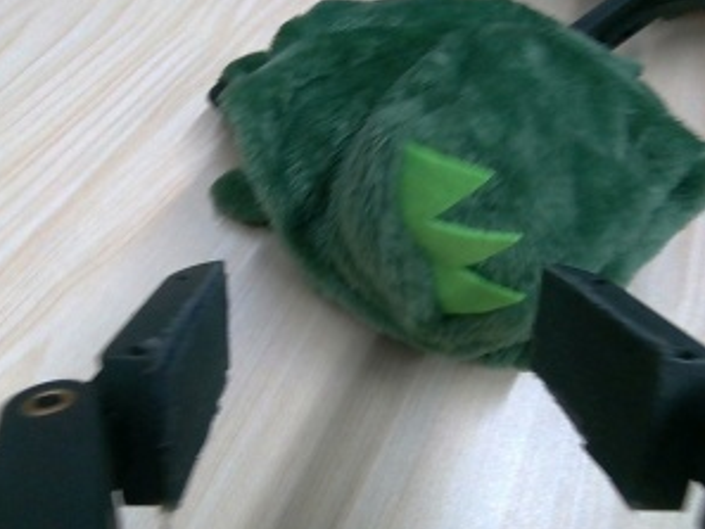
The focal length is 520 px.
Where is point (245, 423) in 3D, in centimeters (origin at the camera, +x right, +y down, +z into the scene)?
(-3.3, 4.9, 15.9)

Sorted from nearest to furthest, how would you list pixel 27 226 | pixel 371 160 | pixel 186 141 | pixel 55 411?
pixel 55 411 → pixel 371 160 → pixel 27 226 → pixel 186 141

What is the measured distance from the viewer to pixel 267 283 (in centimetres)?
18.3

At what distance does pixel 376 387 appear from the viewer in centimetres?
16.9

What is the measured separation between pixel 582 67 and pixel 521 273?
0.064 metres

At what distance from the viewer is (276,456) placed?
155 millimetres

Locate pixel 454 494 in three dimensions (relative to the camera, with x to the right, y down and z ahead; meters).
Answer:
(0.031, 0.069, 0.156)

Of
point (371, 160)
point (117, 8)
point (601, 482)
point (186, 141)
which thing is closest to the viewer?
point (371, 160)

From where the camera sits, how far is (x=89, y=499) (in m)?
0.050

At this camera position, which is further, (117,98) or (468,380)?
(117,98)

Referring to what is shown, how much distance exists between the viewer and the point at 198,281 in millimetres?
89

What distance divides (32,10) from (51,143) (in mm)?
87

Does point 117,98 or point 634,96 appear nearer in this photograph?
point 634,96

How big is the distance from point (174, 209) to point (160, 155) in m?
0.028

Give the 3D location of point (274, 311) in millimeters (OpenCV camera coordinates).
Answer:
(-27, 16, 178)

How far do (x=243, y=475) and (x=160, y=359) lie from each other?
98mm

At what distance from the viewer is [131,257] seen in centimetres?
18.2

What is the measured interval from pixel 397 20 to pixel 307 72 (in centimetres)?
3.4

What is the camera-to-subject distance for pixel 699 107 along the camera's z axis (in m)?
0.254

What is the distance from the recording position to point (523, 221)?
0.137 meters

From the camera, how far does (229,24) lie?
0.249 m

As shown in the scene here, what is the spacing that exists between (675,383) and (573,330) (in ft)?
0.071
